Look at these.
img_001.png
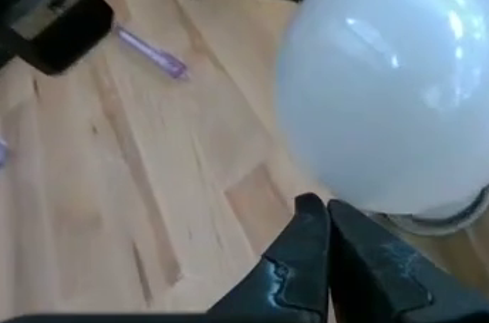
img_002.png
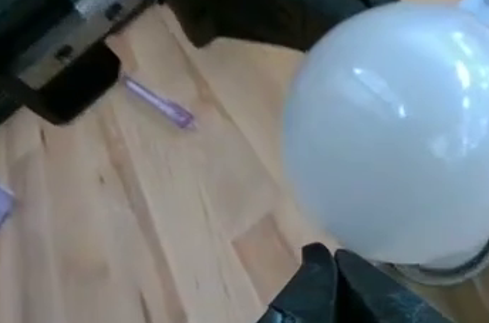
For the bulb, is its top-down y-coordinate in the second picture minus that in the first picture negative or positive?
positive

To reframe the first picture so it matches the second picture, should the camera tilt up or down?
up

